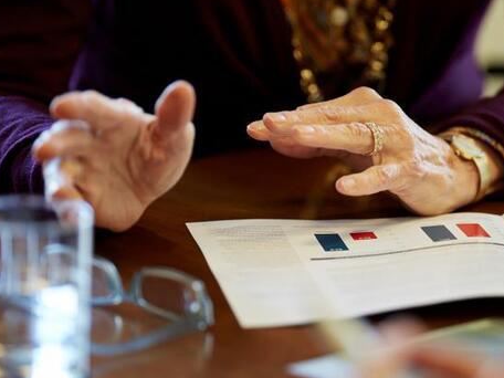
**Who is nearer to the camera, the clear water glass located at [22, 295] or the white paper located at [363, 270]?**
Of the clear water glass located at [22, 295] and the white paper located at [363, 270], the shallower in depth is the clear water glass.

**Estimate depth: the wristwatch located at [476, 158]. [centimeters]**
The distance from the camera to the wristwatch located at [476, 158] is 119.8 cm.

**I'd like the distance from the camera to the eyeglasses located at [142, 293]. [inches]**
The distance from the camera to the eyeglasses located at [142, 293] is 38.4 in.

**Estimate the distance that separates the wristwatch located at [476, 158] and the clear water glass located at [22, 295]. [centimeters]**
The Euclidean distance from the wristwatch located at [476, 158] to the clear water glass located at [22, 295] measures 44.4 cm.

